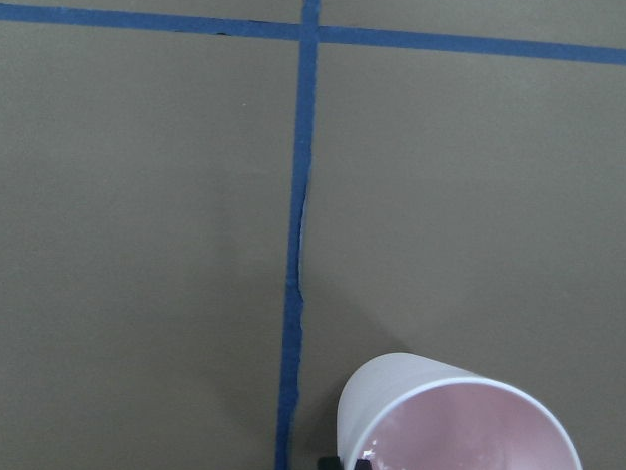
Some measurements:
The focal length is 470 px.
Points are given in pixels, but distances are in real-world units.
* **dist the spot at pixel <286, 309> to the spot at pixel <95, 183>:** 0.120 meters
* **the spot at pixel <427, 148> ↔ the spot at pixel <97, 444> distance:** 0.229 meters
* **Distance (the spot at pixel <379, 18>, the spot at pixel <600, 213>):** 0.165 meters
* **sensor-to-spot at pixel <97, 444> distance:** 0.231 meters
